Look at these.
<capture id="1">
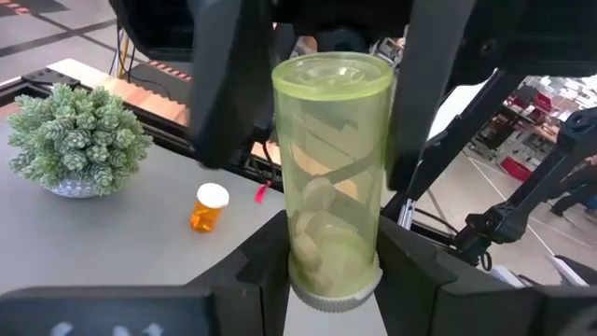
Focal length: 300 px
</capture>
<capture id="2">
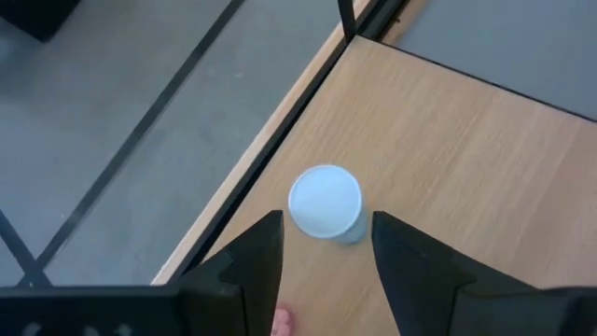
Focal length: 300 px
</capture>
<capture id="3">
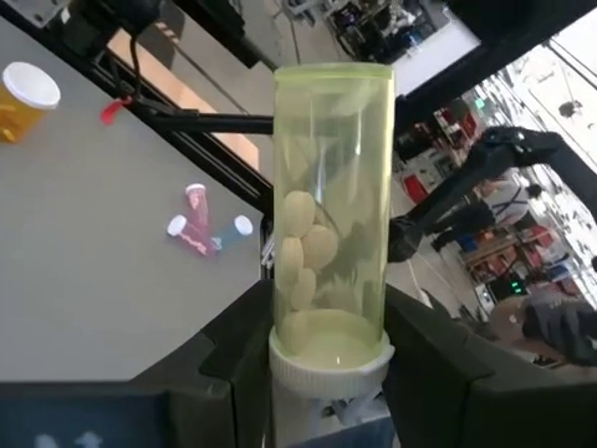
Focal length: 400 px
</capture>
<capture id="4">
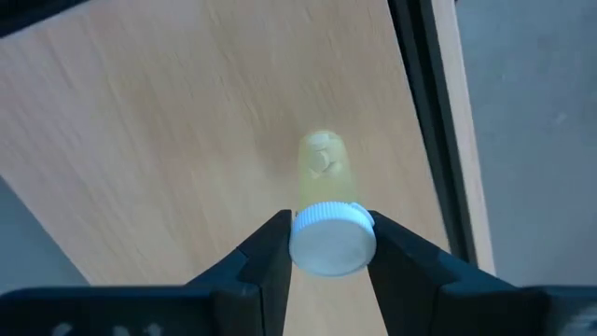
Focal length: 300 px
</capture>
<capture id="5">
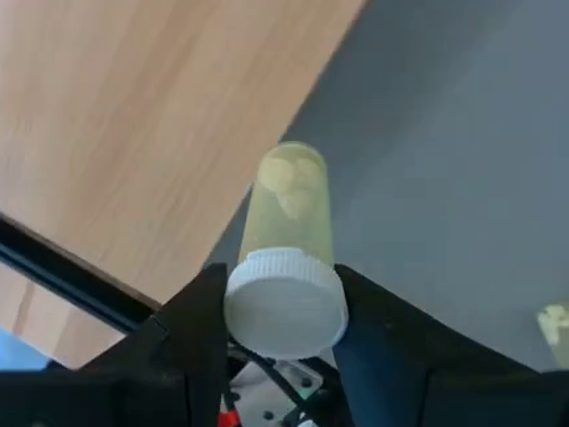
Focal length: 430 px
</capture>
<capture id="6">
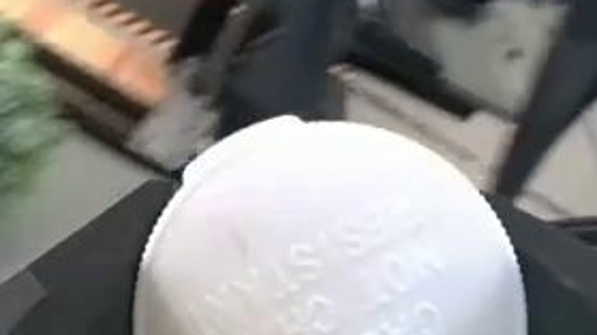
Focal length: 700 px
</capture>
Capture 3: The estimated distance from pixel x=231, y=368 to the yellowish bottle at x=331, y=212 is 1.3 inches.
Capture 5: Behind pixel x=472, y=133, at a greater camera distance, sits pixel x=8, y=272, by 4.4 inches.
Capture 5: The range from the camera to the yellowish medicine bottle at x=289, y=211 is 4.2 inches.
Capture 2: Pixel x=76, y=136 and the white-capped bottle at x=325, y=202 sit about 74.2 inches from each other.
